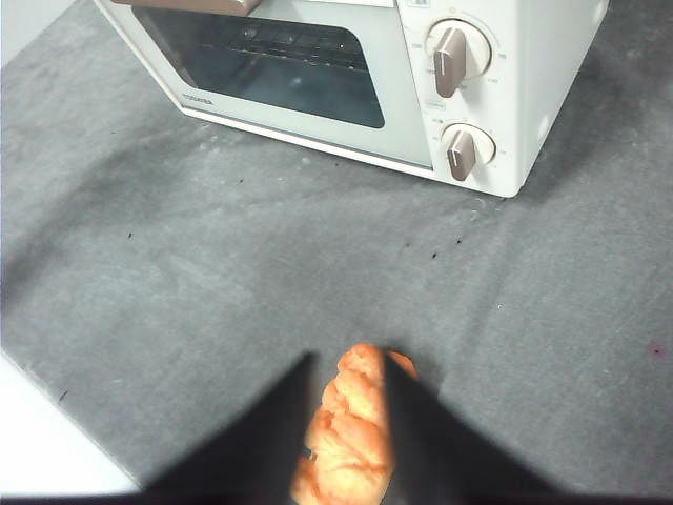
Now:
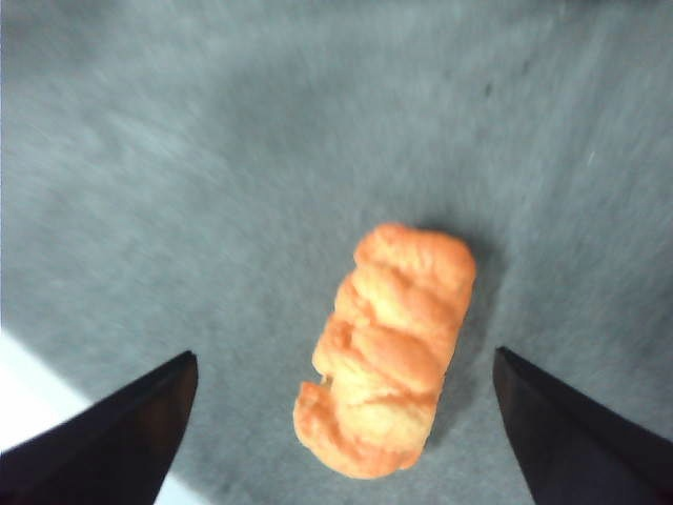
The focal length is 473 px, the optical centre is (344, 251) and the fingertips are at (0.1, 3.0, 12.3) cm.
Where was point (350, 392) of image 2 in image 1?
[328, 461]
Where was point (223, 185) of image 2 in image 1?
[249, 312]
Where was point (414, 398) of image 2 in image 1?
[371, 466]
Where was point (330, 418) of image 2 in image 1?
[313, 480]
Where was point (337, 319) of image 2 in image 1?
[322, 409]
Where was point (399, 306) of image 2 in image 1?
[364, 400]
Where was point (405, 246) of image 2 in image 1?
[371, 359]
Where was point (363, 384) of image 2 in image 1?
[336, 454]
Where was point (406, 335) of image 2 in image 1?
[368, 420]
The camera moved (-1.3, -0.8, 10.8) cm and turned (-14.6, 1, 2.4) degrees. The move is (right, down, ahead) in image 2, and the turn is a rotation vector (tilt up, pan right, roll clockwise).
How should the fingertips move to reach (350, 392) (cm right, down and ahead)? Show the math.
Same point in image 1: (328, 461)
Lens distortion: small
Without the rotation = (328, 461) rotated by (14.6, -1, -2.4) degrees = (327, 330)
Shift in y = 330 - 392 = -62 px
Pixels from centre = 330 - 251 = 79 px
Depth = (focal length · move down - pixels from centre · move ahead) / shift = (473 · (-0.8) - 79 · 10.8) / (-62) = (-378.4 - 853.2) / (-62) = -1231.6 / (-62) = 19.9 cm
Right of the camera = (x - centre x) · depth / focal length = (350 - 344) · 19.9 / 473 = 0.3 cm
Down from the camera = (y - centre y) · depth / focal length = (392 - 251) · 19.9 / 473 = 5.9 cm
Offset = (right, down, depth) - fingertips = (0.3, 5.9, 19.9) - (0.1, 3.0, 12.3) = (0.2, 2.9, 7.6) cm
Is that point where the fingertips would close? no
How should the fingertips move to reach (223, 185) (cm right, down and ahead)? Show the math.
Same point in image 1: (249, 312)
Lens distortion: small
Without the rotation = (249, 312) rotated by (14.6, -1, -2.4) degrees = (241, 195)
Shift in x = 241 - 223 = 18 px
Pixels from centre = 241 - 344 = -103 px
Depth = (focal length · move right - pixels from centre · move ahead) / shift = (473 · (-1.3) - (-103) · 10.8) / 18 = (-614.9 - (-1112.4)) / 18 = 497.5 / 18 = 27.6 cm
Right of the camera = (x - centre x) · depth / focal length = (223 - 344) · 27.6 / 473 = -7.1 cm
Down from the camera = (y - centre y) · depth / focal length = (185 - 251) · 27.6 / 473 = -3.9 cm
Offset = (right, down, depth) - fingertips = (-7.1, -3.9, 27.6) - (0.1, 3.0, 12.3) = (-7.2, -6.9, 15.3) cm
Is that point where the fingertips would close? no
